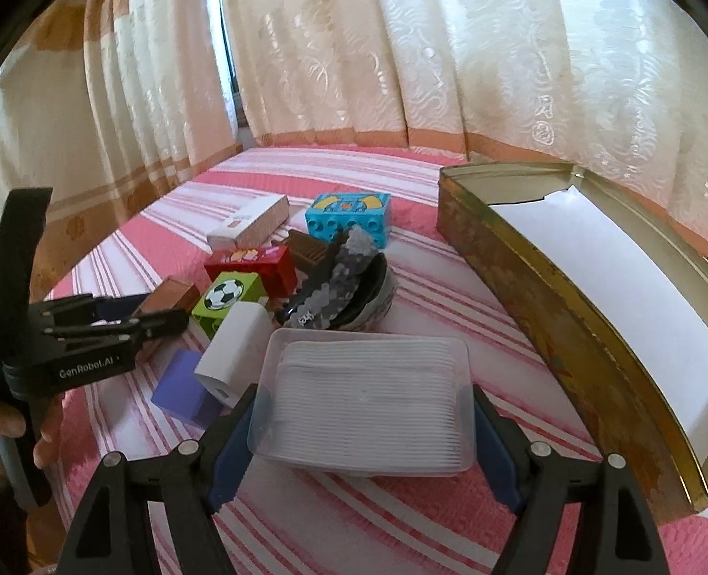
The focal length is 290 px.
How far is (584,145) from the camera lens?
0.257 meters

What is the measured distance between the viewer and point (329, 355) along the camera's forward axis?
0.350 feet

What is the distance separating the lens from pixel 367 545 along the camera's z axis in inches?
3.33

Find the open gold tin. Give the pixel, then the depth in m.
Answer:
(574, 325), 0.108 m

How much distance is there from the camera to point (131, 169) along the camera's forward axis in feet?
2.737

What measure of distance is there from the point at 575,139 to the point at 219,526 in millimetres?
489

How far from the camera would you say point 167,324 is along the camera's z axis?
6.65 inches

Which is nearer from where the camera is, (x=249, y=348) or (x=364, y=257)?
(x=249, y=348)

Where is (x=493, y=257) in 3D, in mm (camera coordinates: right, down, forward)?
(87, -20, 168)

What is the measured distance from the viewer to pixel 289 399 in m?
0.097

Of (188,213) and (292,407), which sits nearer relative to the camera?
(292,407)

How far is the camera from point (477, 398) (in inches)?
3.52

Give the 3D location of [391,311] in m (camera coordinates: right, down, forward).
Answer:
(0.023, 0.015, 0.179)

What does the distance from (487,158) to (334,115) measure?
0.266 m

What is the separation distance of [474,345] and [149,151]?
3.755 ft

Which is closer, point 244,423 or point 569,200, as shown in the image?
point 244,423

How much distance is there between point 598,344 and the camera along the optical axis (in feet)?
0.307

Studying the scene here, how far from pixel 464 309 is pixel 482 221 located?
0.189 feet
